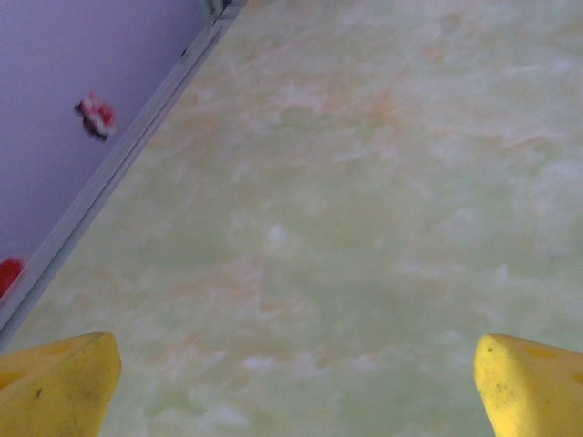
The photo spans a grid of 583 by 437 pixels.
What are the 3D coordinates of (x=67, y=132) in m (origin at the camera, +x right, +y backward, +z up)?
(-0.194, -0.308, 0.075)

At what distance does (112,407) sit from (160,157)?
0.167 m

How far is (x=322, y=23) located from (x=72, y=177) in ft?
0.874

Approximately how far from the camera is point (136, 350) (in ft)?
0.600

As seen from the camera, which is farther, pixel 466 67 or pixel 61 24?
pixel 61 24

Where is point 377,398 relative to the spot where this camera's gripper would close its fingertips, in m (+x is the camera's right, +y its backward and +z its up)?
(0.035, -0.054, -0.046)

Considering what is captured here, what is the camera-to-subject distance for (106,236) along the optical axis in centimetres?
23.2

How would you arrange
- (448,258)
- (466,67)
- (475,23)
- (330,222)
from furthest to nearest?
1. (475,23)
2. (466,67)
3. (330,222)
4. (448,258)

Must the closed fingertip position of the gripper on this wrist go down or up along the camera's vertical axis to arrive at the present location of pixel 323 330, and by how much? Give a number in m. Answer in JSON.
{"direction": "down", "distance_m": 0.024}

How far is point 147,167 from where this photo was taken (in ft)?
0.863

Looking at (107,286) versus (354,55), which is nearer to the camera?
(107,286)

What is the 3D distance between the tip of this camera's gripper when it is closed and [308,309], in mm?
84

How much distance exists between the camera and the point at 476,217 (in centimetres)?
18.8

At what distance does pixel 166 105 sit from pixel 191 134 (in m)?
0.059

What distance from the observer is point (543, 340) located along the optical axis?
0.149 metres

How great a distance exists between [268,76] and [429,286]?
21.4 centimetres

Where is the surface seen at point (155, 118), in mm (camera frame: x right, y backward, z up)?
(-116, -304, 85)

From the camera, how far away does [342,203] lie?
0.689ft

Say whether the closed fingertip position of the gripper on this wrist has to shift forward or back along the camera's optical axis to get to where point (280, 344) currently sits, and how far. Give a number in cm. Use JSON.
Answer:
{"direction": "forward", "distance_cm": 7.5}

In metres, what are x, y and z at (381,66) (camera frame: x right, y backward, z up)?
(0.070, -0.276, 0.118)

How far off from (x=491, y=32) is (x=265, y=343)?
0.282 m

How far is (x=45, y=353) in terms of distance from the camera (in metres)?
0.077

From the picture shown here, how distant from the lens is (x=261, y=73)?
0.303 meters

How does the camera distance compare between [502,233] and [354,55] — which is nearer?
[502,233]

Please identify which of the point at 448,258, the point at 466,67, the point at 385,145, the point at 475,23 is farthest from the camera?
the point at 475,23

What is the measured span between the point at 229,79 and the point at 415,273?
0.748 feet

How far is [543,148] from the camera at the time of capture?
20.3 centimetres
